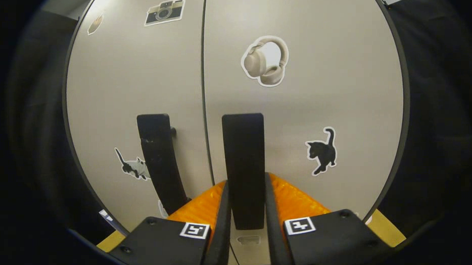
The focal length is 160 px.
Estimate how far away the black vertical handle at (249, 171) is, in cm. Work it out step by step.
Real span ≈ 3.0 cm
Edge pixels: (226, 172), (265, 171)
Span in the image = √((265 - 226)² + (172 - 171)²) = 39 px
Depth = focal length · real span / span in the image = 160 · 3.0 / 39 = 12.3 cm
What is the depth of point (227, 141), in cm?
11.5
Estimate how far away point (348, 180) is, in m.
0.162
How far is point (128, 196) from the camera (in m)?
0.165
